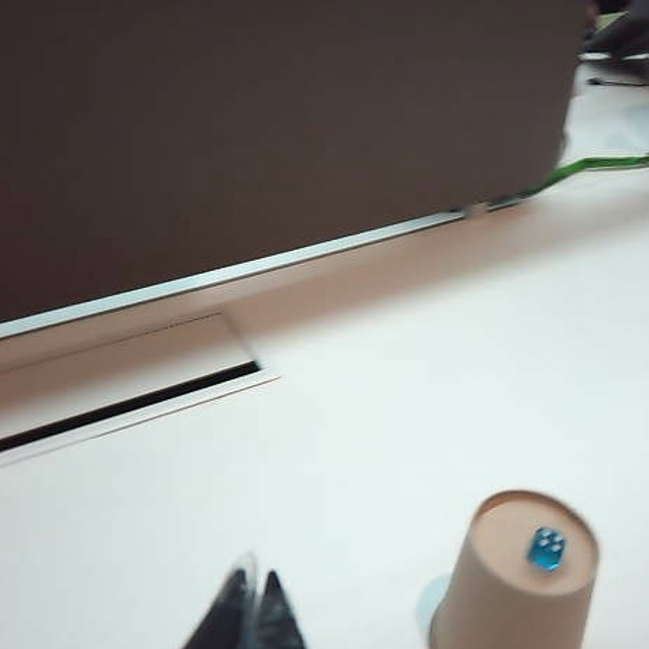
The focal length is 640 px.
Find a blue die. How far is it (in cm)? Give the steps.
Location: (546, 549)
Endpoints: (540, 567), (553, 530)
Apparent size = √((553 - 540)² + (567 - 530)²) = 39 px
Real size ≈ 1.6 cm
Depth = focal length × real size / apparent size = 640 × 1.6 / 39 = 26.3 cm
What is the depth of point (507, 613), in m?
0.258
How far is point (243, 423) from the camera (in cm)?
45.9
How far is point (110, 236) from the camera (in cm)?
52.1
